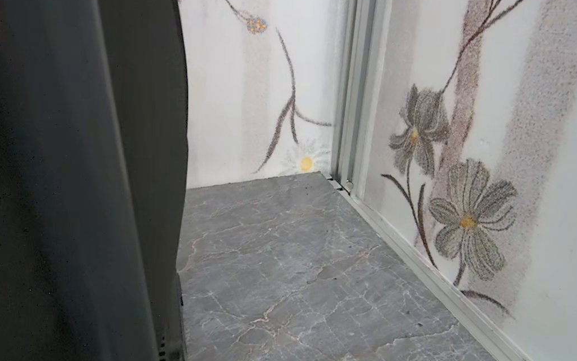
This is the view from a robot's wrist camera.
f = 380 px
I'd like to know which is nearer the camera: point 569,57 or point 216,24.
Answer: Point 569,57
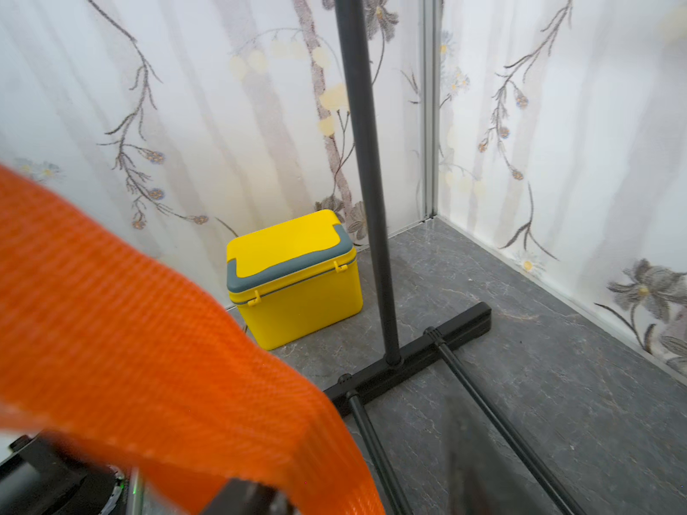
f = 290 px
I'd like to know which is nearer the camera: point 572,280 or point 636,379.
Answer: Point 636,379
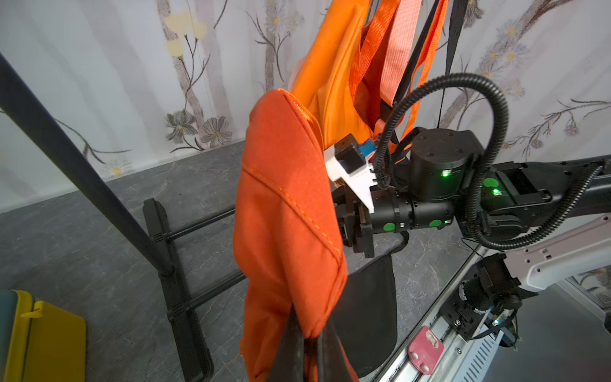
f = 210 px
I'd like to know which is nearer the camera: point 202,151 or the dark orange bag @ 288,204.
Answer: The dark orange bag @ 288,204
